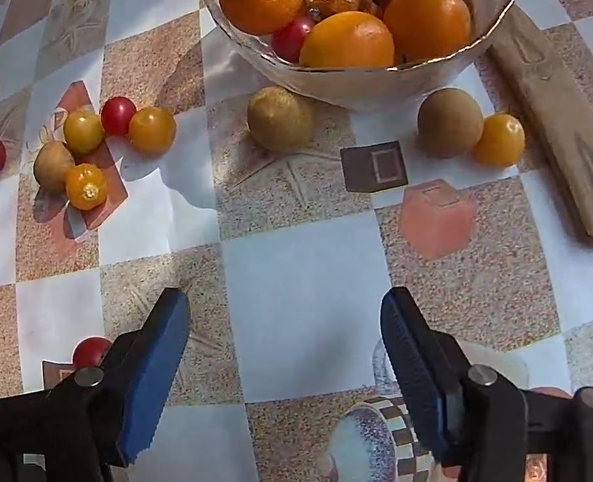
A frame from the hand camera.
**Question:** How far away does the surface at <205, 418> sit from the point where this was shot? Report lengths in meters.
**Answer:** 0.152 meters

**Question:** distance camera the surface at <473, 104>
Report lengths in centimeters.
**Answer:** 13.1 centimeters

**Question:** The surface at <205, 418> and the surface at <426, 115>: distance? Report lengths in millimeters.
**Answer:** 145 millimeters

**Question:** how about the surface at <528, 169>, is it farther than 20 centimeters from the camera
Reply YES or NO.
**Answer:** NO

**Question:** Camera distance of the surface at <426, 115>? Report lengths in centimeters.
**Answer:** 13.8 centimeters

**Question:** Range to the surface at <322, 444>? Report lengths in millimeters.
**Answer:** 141 millimeters

